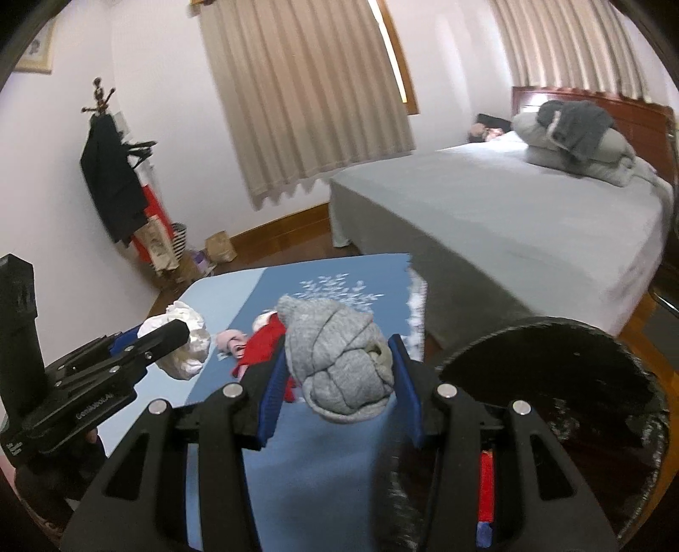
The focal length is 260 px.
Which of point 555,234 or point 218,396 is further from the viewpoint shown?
point 555,234

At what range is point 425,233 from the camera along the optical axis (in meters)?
0.72

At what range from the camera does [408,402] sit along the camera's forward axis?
0.08m

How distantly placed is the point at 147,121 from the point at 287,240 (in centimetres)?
170.6

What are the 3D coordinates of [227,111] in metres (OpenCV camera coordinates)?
(-0.913, -1.337, 1.623)

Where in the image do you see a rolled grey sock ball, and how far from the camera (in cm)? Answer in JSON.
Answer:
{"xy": [343, 364], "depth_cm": 9.5}

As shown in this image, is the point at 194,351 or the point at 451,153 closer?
the point at 194,351

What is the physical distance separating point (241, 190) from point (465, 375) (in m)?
2.18

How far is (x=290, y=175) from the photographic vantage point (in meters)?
2.02

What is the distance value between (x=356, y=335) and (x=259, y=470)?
0.773ft

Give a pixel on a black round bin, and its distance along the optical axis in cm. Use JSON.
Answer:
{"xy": [551, 339], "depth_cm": 23.9}

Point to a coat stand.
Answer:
[99,101]

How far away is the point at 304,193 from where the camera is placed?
2.18 metres

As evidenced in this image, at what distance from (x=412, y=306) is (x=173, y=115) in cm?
230.6

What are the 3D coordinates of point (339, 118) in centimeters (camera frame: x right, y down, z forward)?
(-1.5, -133.4, 186.9)

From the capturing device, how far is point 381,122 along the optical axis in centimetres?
196.8

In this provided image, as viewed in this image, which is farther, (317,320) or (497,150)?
(497,150)

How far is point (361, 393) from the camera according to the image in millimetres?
92

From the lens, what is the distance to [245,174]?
1.91 meters

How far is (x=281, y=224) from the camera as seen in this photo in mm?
2231
